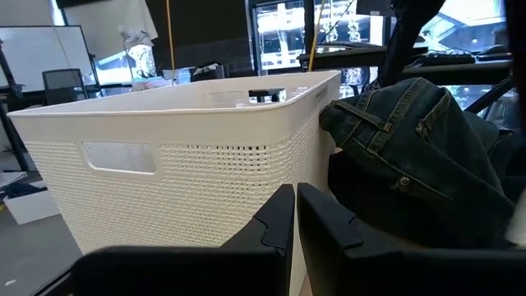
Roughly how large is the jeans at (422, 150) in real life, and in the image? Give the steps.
Actual size ≈ 21.6 cm
Edge pixels: (368, 93), (502, 233)
Size in the image = √((502 − 368)² + (233 − 93)²) = 194 px
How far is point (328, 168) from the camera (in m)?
0.412
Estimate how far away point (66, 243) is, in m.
1.823
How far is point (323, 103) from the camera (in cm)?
29.0
